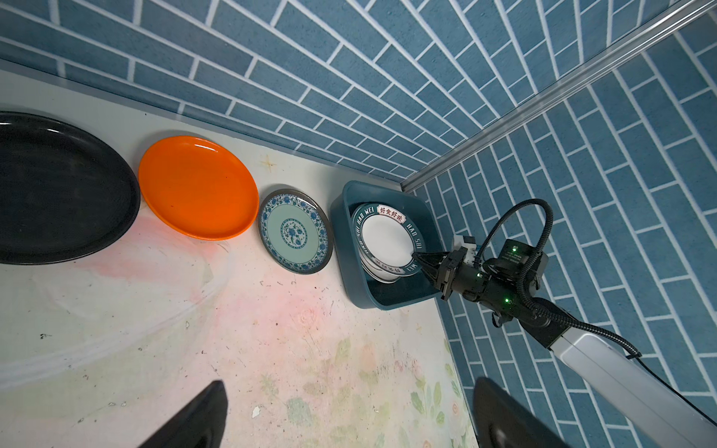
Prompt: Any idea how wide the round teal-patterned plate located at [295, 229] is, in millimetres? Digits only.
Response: 151

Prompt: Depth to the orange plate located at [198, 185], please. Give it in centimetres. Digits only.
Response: 36.1

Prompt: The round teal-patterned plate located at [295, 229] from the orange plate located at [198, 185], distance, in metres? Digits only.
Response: 0.161

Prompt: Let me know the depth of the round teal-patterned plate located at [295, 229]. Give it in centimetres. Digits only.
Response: 45.5

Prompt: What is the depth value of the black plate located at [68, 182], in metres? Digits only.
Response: 0.268

